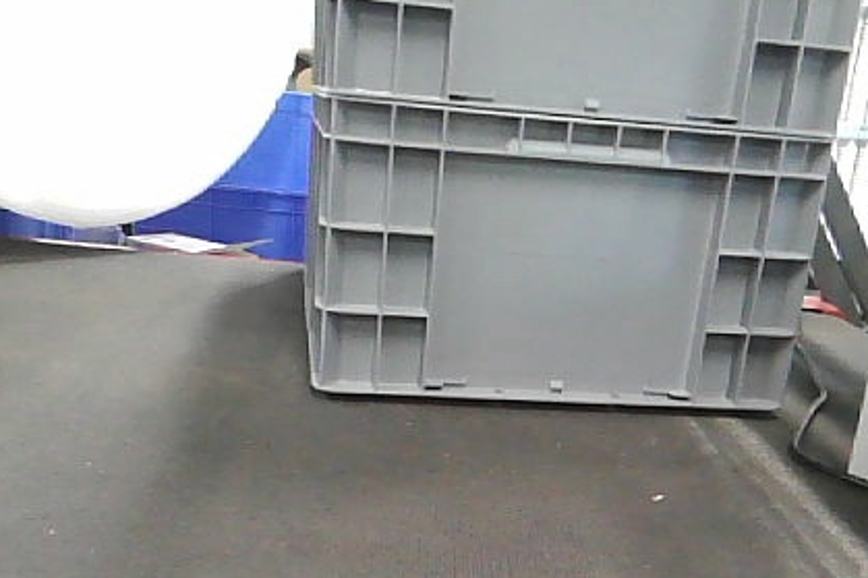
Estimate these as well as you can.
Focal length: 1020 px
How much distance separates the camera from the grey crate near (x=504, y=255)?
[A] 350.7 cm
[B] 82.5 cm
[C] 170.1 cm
B
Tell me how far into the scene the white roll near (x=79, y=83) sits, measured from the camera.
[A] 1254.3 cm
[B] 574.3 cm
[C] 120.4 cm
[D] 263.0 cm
C
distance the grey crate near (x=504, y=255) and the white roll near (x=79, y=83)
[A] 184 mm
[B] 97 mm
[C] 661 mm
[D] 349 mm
C
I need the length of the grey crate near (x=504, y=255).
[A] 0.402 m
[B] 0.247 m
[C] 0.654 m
A
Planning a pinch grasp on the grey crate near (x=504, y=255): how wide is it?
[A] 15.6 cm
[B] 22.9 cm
B
